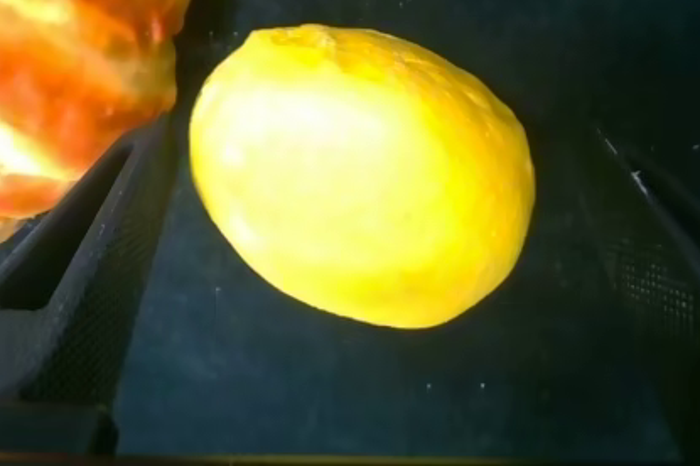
### Can you tell how far the lemon @ 363,176 is from the camera, in inches? A rough figure will do.
4 in

### Would you mind estimating how wide the lemon @ 363,176 is, in inches? A rough figure will do.
3 in

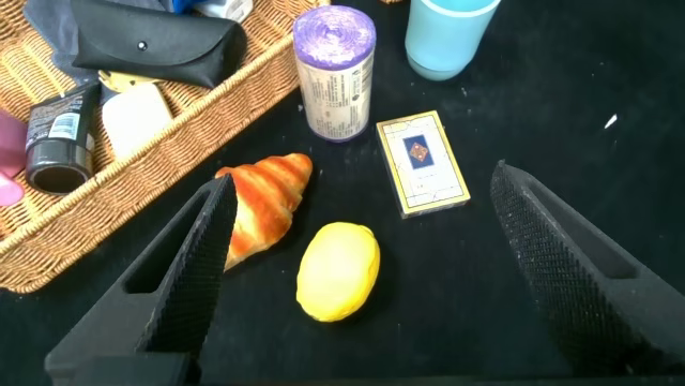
### Can you tell how far the lemon @ 337,270 is from the camera, in inches? A rough figure will do.
10 in

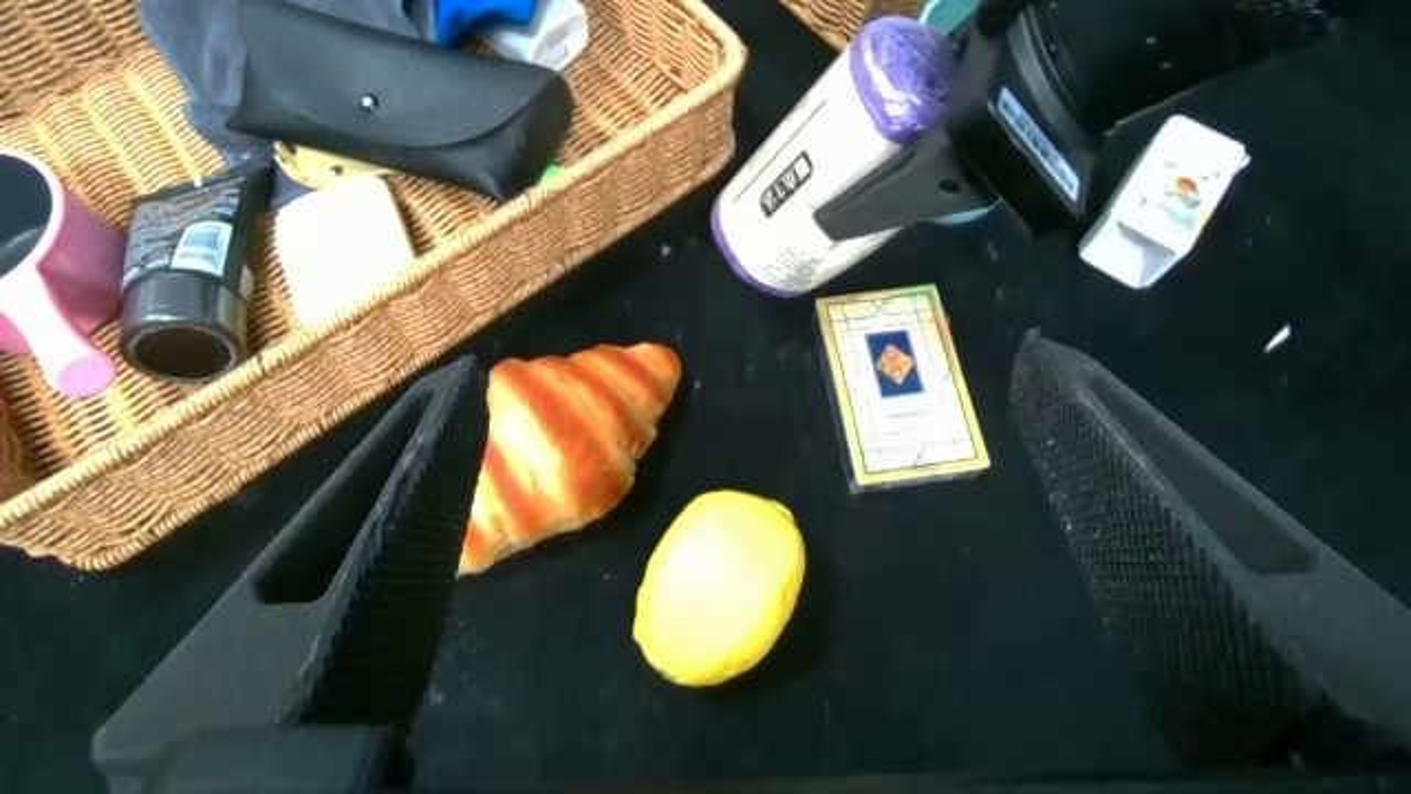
### Can you tell how far the lemon @ 717,585 is from the camera, in inches? A rough figure will do.
10 in

